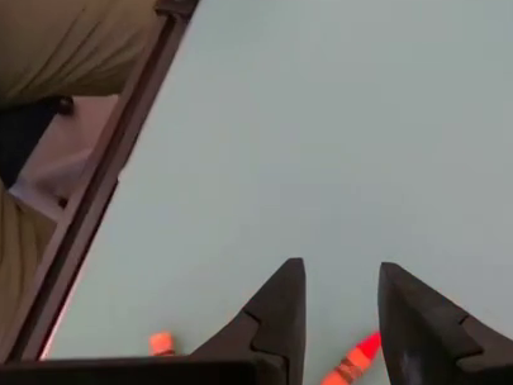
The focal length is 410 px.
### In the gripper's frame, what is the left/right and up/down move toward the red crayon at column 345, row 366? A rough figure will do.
You'd move 4 mm right and 51 mm down.

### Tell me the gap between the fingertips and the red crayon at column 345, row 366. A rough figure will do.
57 mm, roughly.

